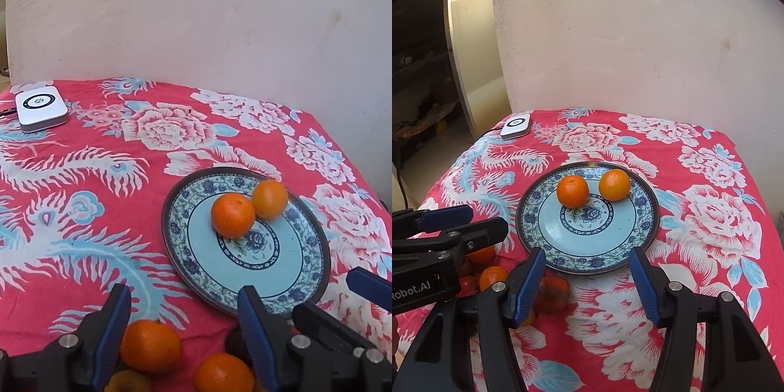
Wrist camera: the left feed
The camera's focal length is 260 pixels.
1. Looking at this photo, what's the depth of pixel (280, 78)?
422 mm
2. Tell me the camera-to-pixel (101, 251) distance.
172 mm
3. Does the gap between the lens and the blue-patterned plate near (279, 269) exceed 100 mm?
yes
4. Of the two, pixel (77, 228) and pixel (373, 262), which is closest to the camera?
pixel (77, 228)
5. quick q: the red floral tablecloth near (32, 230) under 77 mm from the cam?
no
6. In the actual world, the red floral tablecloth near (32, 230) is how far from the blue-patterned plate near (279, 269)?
195 mm
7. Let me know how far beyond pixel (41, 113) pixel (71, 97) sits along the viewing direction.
63 mm
